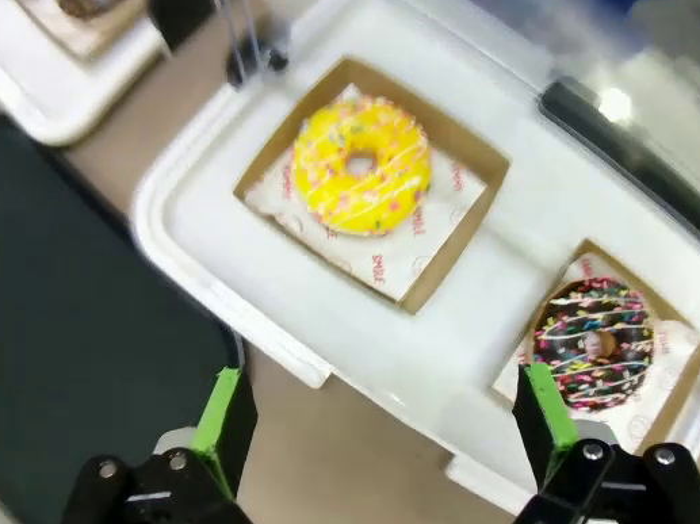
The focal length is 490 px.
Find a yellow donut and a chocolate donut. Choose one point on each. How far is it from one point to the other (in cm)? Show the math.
Yellow donut: at (356, 127), depth ≈ 31.7 cm
Chocolate donut: at (595, 328), depth ≈ 30.8 cm
Difference in the image plane ≈ 20.8 cm
Depth difference = 31.7 - 30.8 = 0.9 cm
Total distance = √(difference in the image plane² + depth difference²) = √(20.8² + 0.9²) = 20.8 cm
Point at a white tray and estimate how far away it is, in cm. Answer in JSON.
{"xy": [429, 364], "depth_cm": 32.4}
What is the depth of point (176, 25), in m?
0.333
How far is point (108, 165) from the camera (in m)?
0.324
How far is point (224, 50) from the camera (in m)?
0.359
